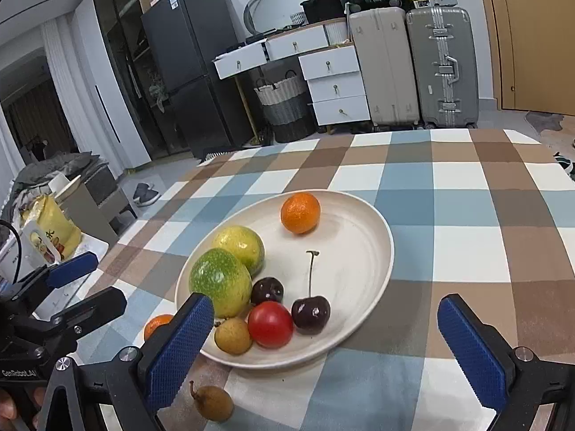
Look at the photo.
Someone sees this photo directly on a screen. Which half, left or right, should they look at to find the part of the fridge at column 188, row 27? left
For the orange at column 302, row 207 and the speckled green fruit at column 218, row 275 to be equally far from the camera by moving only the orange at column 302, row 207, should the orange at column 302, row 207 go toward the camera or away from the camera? toward the camera
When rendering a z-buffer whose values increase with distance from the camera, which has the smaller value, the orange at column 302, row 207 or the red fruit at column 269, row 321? the red fruit
